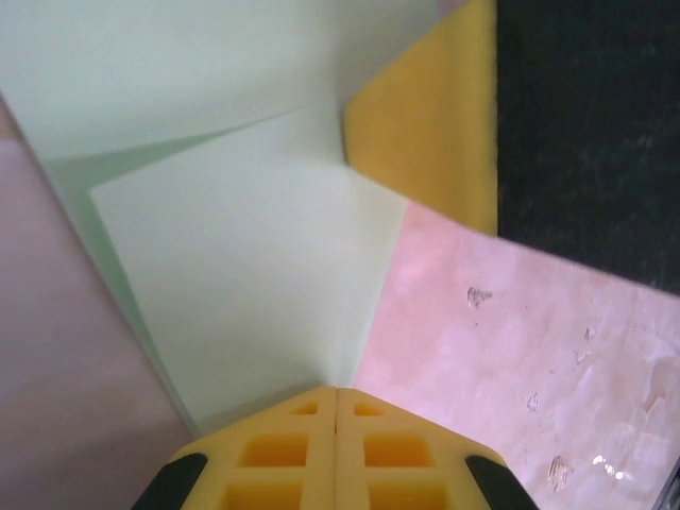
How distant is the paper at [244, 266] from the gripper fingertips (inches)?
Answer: 1.6 in from the fingertips.
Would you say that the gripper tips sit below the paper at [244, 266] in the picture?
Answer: Yes.
